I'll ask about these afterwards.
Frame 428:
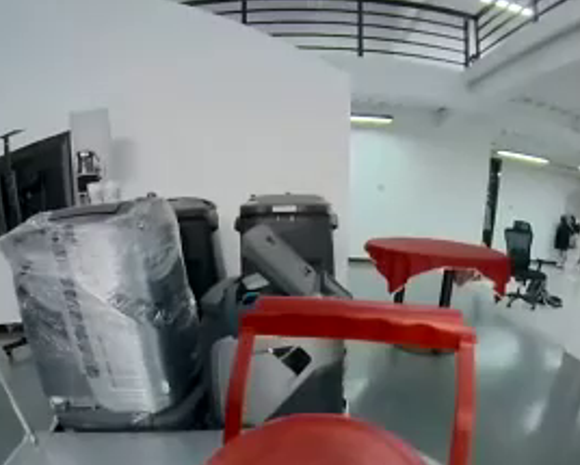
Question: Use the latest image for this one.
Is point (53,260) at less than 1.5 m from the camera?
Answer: yes

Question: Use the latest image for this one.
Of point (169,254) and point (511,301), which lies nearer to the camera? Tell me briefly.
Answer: Point (169,254) is closer.

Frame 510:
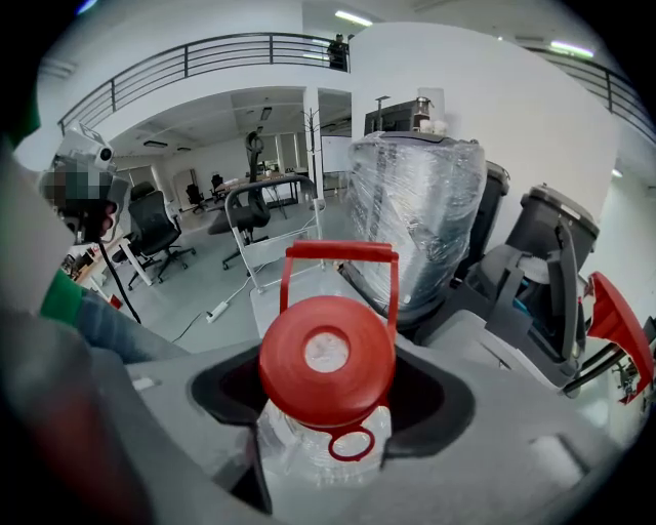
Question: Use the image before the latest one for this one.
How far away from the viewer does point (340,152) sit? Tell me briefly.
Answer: About 2.70 m.

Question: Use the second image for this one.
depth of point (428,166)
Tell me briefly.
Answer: It's roughly 0.45 m from the lens.

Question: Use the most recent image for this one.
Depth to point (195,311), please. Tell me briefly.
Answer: About 1.09 m from the camera.

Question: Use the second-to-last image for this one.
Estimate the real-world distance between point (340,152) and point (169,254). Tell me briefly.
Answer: Roughly 1.74 m.

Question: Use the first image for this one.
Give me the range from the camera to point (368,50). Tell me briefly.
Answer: Roughly 4.25 m.

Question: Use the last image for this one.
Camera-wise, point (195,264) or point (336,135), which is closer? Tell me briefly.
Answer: Point (195,264), I think.

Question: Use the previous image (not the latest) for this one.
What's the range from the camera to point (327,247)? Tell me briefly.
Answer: About 1.95 m from the camera.

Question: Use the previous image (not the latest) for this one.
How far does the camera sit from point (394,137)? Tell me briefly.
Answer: Maybe 5.38 m.

